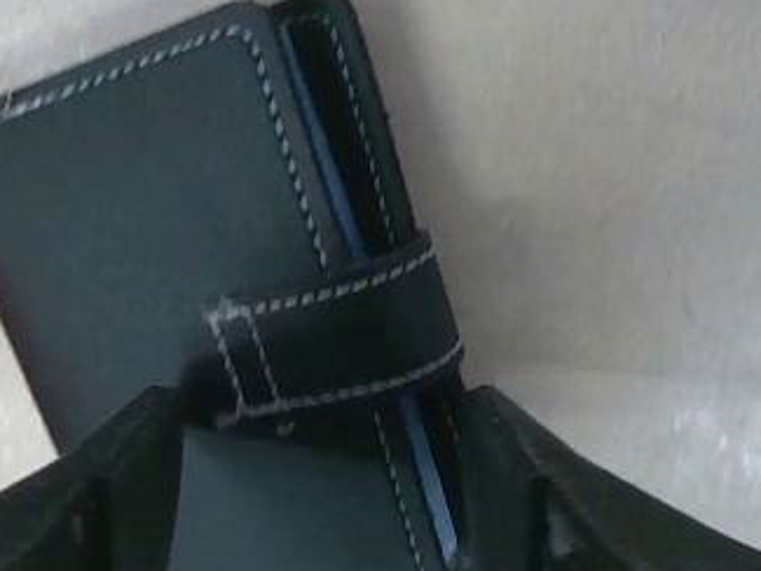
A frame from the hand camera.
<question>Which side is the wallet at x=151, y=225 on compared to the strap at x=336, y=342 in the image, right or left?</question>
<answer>left</answer>
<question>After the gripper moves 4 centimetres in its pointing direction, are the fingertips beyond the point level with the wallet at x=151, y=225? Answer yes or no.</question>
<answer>yes</answer>
